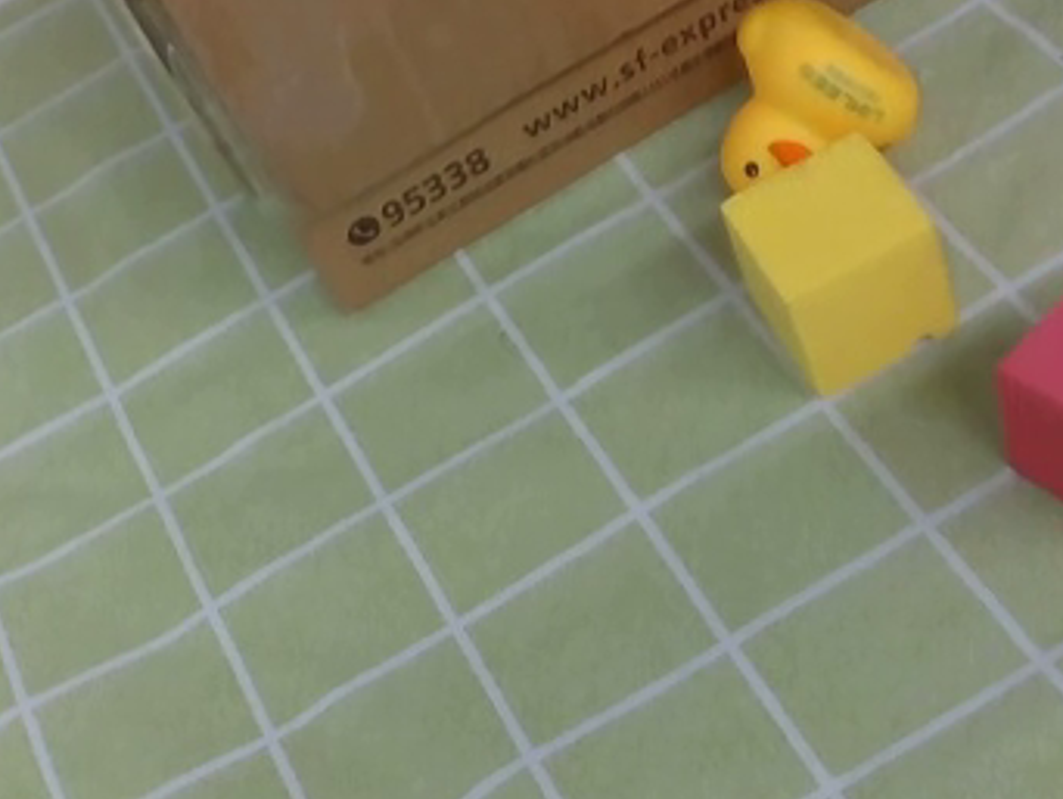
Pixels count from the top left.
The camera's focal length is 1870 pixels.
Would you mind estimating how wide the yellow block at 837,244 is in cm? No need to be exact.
4 centimeters

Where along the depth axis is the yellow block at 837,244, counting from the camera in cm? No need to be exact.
The depth is 42 centimeters.

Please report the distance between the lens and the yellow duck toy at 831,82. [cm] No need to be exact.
Close to 44 centimeters.

